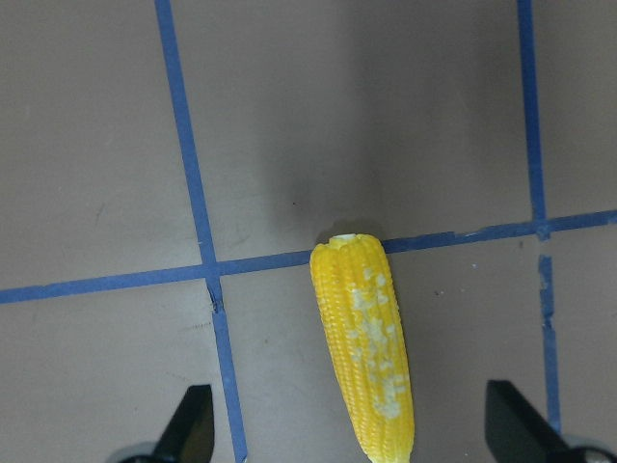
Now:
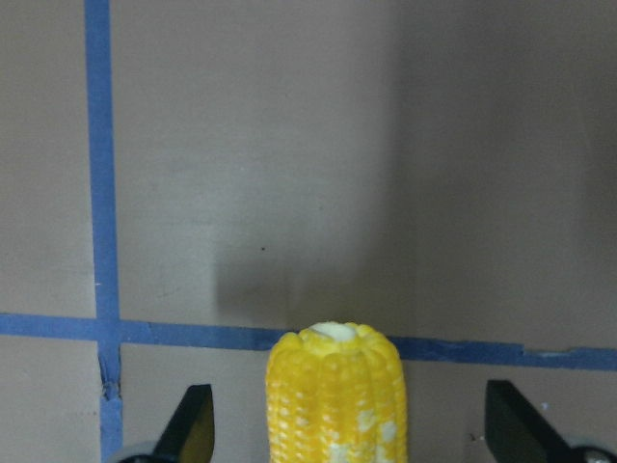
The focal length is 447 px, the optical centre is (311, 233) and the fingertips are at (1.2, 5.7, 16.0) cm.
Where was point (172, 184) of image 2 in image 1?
[235, 175]
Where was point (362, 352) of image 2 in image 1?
[359, 241]
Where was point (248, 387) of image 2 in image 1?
[300, 287]
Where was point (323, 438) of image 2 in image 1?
[347, 288]
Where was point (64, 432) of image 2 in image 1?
[192, 339]
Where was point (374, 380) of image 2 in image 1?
[368, 253]
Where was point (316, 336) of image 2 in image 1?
[334, 240]
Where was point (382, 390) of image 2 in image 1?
[373, 258]
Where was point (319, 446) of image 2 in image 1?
[346, 293]
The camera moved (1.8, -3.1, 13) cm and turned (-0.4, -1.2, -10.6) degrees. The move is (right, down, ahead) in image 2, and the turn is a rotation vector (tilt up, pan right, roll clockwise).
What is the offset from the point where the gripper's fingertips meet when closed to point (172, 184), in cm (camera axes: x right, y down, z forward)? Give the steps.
Same point in image 1: (235, 175)
Lens distortion: small
Corrected for the turn = (235, 175) rotated by (0.4, 1.2, 10.6) degrees = (257, 160)
Parallax in x = 257 - 172 = 85 px
Pixels from centre = 257 - 311 = -54 px
Depth = (focal length * move right - pixels from centre * move ahead) / parallax = (447 * 1.8 - (-54) * 13) / 85 = (804.6 - (-702)) / 85 = 1506.6 / 85 = 17.7 cm
Right of the camera = (x - centre x) * depth / focal length = (172 - 311) * 17.7 / 447 = -5.5 cm
Down from the camera = (y - centre y) * depth / focal length = (184 - 233) * 17.7 / 447 = -1.9 cm
From the fingertips = (right, down, depth) - fingertips = (-5.5, -1.9, 17.7) - (1.2, 5.7, 16.0) = (-6.7, -7.6, 1.7) cm
Is that point where the fingertips would close? no
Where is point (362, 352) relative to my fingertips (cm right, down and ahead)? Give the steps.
Same point in image 1: (359, 241)
Lens distortion: small
Corrected for the turn = (359, 241) rotated by (0.4, 1.2, 10.6) degrees = (366, 247)
Parallax in y = 247 - 352 = -105 px
Pixels from centre = 247 - 233 = 14 px
Depth = (focal length * move down - pixels from centre * move ahead) / parallax = (447 * (-3.1) - 14 * 13) / (-105) = (-1385.7 - 182) / (-105) = -1567.7 / (-105) = 14.9 cm
Right of the camera = (x - centre x) * depth / focal length = (362 - 311) * 14.9 / 447 = 1.7 cm
Down from the camera = (y - centre y) * depth / focal length = (352 - 233) * 14.9 / 447 = 4.0 cm
From the fingertips = (right, down, depth) - fingertips = (1.7, 4.0, 14.9) - (1.2, 5.7, 16.0) = (0.5, -1.7, -1.1) cm
Is that point where the fingertips would close? no
